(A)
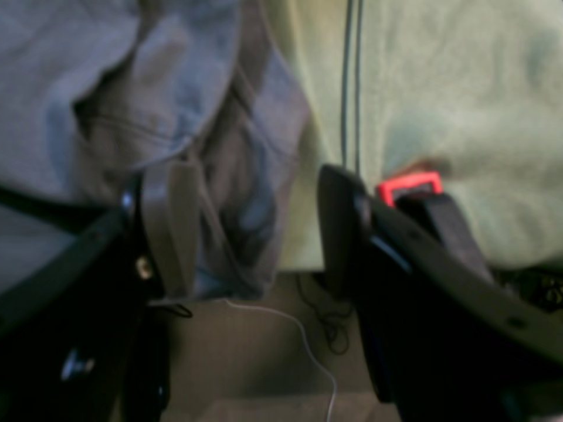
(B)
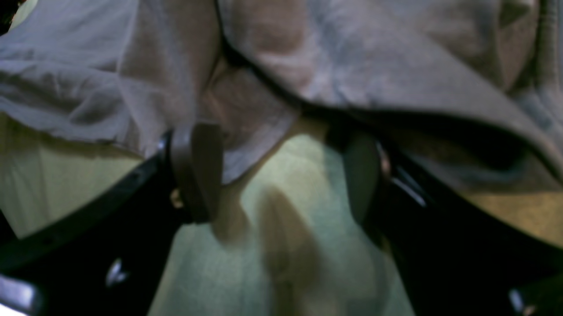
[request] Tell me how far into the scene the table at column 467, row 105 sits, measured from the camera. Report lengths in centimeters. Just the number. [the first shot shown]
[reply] 17.2
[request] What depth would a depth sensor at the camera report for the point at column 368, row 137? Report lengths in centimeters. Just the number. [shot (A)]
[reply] 16.3
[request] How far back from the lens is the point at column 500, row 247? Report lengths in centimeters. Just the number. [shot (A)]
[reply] 17.3
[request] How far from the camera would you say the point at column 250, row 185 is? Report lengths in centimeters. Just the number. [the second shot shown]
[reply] 12.6
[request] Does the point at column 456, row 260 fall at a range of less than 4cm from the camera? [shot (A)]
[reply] no
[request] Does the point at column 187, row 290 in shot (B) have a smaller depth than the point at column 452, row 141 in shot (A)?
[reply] yes
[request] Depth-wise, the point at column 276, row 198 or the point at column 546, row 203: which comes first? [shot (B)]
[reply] point at column 546, row 203
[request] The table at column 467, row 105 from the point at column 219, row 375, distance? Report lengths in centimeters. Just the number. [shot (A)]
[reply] 94.3
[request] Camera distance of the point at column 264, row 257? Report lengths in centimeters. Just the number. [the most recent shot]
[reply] 12.6
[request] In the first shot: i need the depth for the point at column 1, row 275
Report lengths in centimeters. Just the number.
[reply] 13.3
